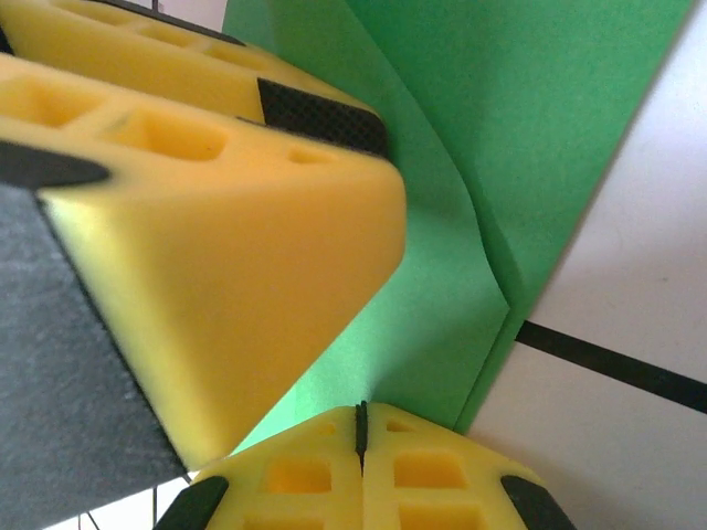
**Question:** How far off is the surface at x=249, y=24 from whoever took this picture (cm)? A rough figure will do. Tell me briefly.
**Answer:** The range from the camera to the surface at x=249, y=24 is 10 cm.

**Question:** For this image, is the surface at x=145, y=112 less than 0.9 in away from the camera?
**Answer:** No

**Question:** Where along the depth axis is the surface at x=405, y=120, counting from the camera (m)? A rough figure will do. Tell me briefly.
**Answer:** In this image, the depth of the surface at x=405, y=120 is roughly 0.08 m.

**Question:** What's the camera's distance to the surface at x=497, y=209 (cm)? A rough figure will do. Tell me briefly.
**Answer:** The surface at x=497, y=209 lies at roughly 7 cm from the camera.

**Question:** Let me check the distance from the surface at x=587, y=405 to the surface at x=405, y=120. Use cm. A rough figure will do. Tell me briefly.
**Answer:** As the crow flies, the surface at x=587, y=405 to the surface at x=405, y=120 is 6 cm.

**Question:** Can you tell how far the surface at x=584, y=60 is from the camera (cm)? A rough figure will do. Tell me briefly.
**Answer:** Relative to the camera, the surface at x=584, y=60 sits at a depth of 6 cm.

